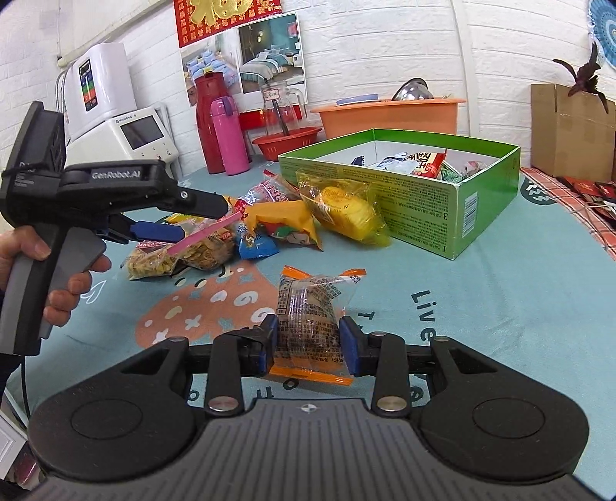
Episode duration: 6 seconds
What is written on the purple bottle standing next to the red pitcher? The bottle beside the red pitcher is pink, not purple, and no writing on it can be made out.
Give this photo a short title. Gripper holding a snack packet
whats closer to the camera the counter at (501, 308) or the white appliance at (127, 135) the counter
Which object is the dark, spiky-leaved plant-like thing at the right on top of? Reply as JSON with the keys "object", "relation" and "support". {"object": "dark spiky-leaved plant-like thing", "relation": "on", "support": "brown cardboard box"}
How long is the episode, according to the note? 6 seconds
